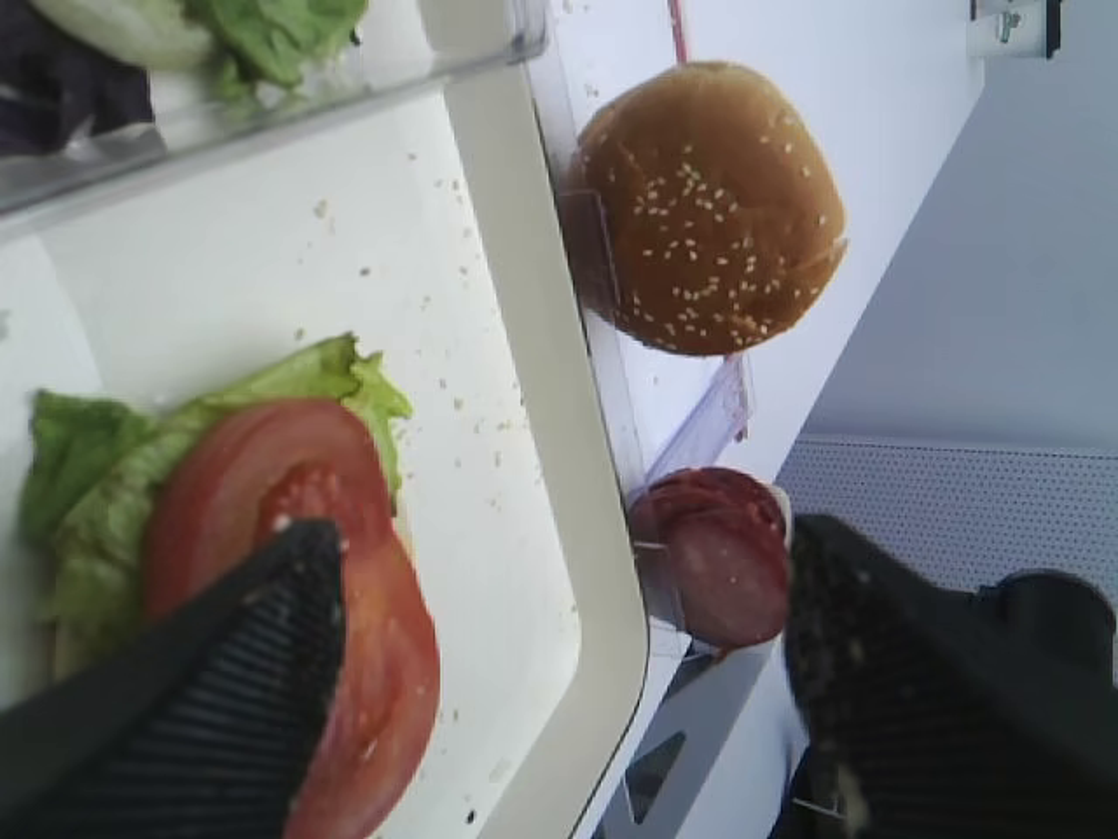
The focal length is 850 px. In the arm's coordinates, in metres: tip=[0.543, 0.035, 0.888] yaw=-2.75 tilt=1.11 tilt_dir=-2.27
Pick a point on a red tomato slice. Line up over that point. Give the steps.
Red tomato slice: at (292, 458)
Going straight down, the gripper lands at: (128, 537)
Offset right in the image ≈ 0.011 m
Offset up in the image ≈ 0.016 m
Image right, in the arm's axes = (cos(yaw), sin(yaw)) = (cos(-2.75), sin(-2.75)) = (-0.924, -0.382)
Image up, in the arm's axes = (-sin(yaw), cos(yaw)) = (0.382, -0.924)
Move = offset right * image right + offset up * image up = 0.011 * (-0.924, -0.382) + 0.016 * (0.382, -0.924) = (-0.004, -0.019) m
Goal = tip + move = (0.543, 0.035) + (-0.004, -0.019) = (0.539, 0.016) m
Distance to move = sqrt((-0.004)^2 + (-0.019)^2) = 0.019 m
Lined up before the move (within 0.02 m)? 0.019 < 0.02, so yes
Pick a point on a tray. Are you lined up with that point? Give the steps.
Tray: at (149, 298)
Going straight down, the gripper lands at: (128, 537)
Offset right in the image ≈ 0.001 m
Offset up in the image ≈ 0.047 m
Image right, in the arm's axes = (cos(yaw), sin(yaw)) = (cos(-2.75), sin(-2.75)) = (-0.924, -0.382)
Image up, in the arm's axes = (-sin(yaw), cos(yaw)) = (0.382, -0.924)
Move = offset right * image right + offset up * image up = 0.001 * (-0.924, -0.382) + 0.047 * (0.382, -0.924) = (0.017, -0.044) m
Goal = tip + move = (0.543, 0.035) + (0.017, -0.044) = (0.560, -0.009) m
Distance to move = sqrt(0.017^2 + (-0.044)^2) = 0.047 m
Lined up (within 0.02 m)? 0.047 >= 0.02, so no
